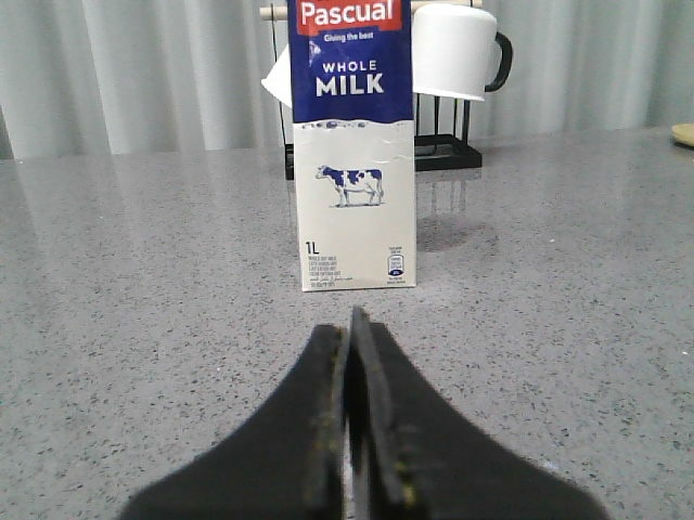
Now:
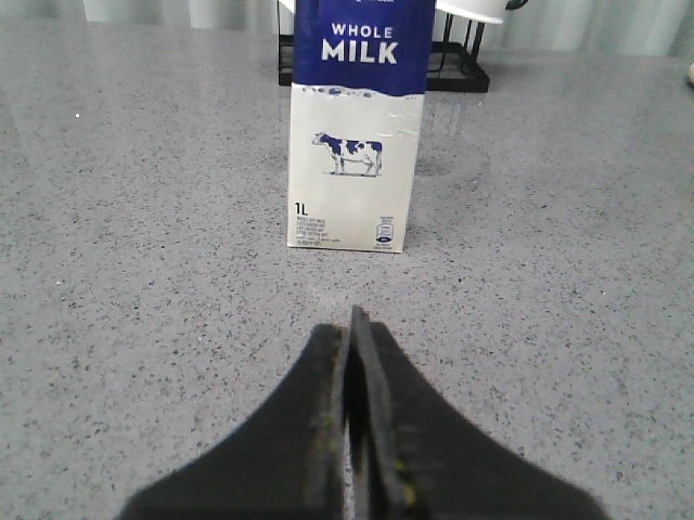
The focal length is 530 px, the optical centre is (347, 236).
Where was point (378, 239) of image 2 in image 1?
[391, 273]
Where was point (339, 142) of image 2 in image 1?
[341, 173]
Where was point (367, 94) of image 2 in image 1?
[360, 124]
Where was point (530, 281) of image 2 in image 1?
[549, 296]
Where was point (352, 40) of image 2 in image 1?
[342, 75]
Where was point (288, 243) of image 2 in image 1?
[303, 287]
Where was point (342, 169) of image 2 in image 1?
[346, 201]
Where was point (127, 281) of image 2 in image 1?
[146, 330]
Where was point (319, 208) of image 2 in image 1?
[329, 244]
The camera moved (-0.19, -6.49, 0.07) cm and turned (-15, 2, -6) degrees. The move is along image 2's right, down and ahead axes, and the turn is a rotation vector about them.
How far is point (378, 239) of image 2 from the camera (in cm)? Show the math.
In image 1: (391, 273)
Lens distortion: small
Without the rotation = (391, 273) rotated by (15, -2, 6) degrees = (376, 137)
Parallax in y = 137 - 239 = -102 px
Pixels from centre = 137 - 236 = -99 px
Depth = (focal length * move down - pixels from centre * move ahead) / parallax = (530 * (-6.49) - (-99) * 0.07) / (-102) = (-3439.7 - (-6.93)) / (-102) = -3432.77 / (-102) = 33.7 cm
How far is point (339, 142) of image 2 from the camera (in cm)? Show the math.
In image 1: (341, 173)
Lens distortion: small
Without the rotation = (341, 173) rotated by (15, -2, 6) degrees = (336, 23)
Parallax in y = 23 - 142 = -119 px
Pixels from centre = 23 - 236 = -213 px
Depth = (focal length * move down - pixels from centre * move ahead) / parallax = (530 * (-6.49) - (-213) * 0.07) / (-119) = (-3439.7 - (-14.91)) / (-119) = -3424.79 / (-119) = 28.8 cm
